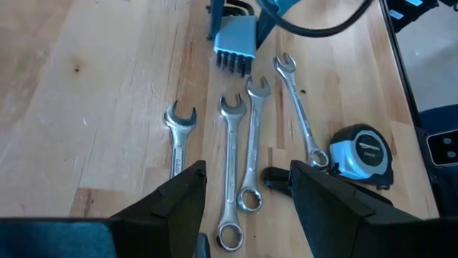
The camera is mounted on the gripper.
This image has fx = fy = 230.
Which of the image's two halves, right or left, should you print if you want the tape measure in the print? Right
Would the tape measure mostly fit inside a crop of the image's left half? No
